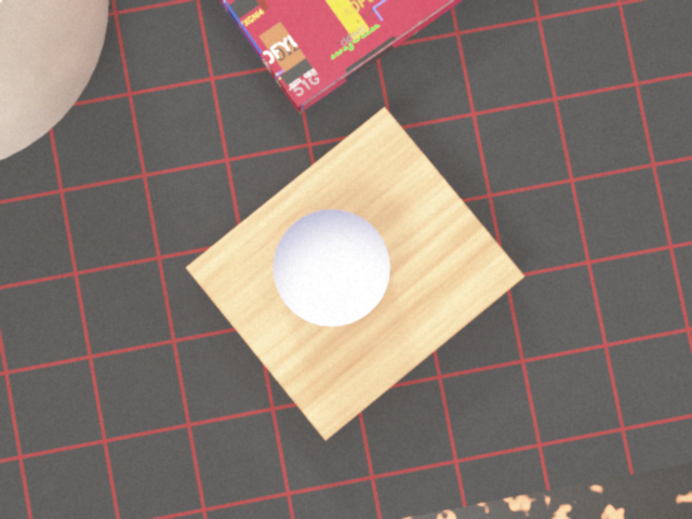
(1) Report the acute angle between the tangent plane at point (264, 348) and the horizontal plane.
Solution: about 0 degrees
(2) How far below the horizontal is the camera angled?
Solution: about 86 degrees
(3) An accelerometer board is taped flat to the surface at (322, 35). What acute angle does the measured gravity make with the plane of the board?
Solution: about 90 degrees
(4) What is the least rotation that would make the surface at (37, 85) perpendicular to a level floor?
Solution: about 5 degrees
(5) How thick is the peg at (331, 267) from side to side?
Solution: about 1.8 inches
